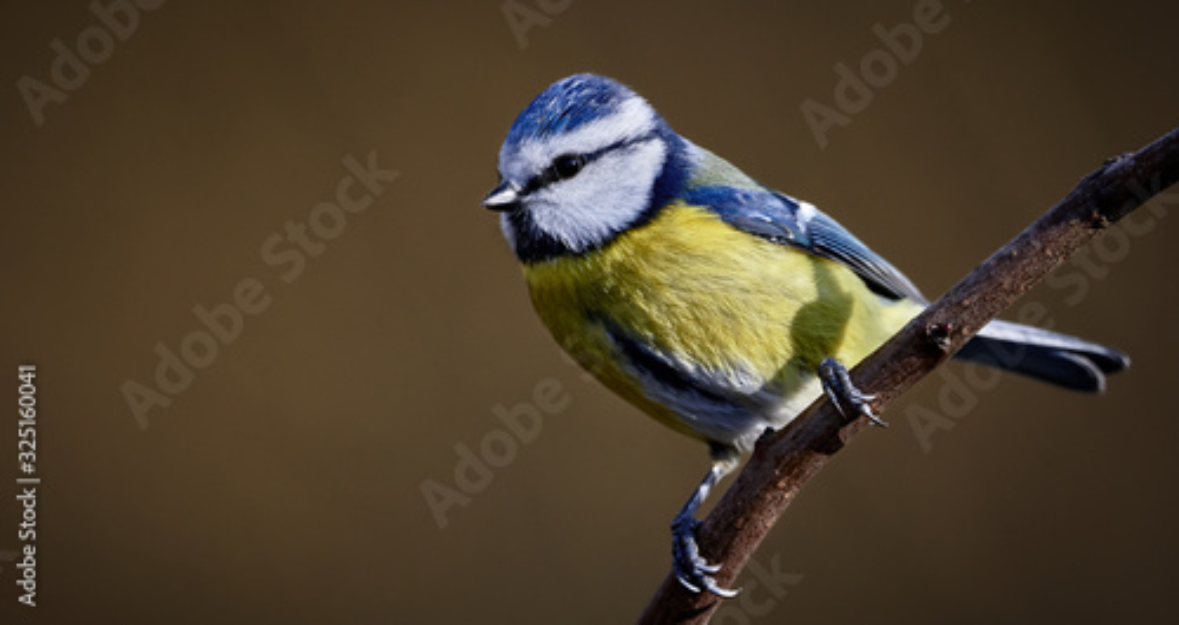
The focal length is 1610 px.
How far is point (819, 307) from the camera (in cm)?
26.2
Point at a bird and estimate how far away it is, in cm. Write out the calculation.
Pixel: (708, 286)
Opposite edges: (501, 178), (1100, 390)
Apparent size = √((1100 - 501)² + (390 - 178)²) = 635 px
Actual size ≈ 10.2 cm
Depth = focal length × actual size / apparent size = 1610 × 10.2 / 635 = 25.9 cm
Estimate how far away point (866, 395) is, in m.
0.211
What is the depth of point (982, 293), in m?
0.202
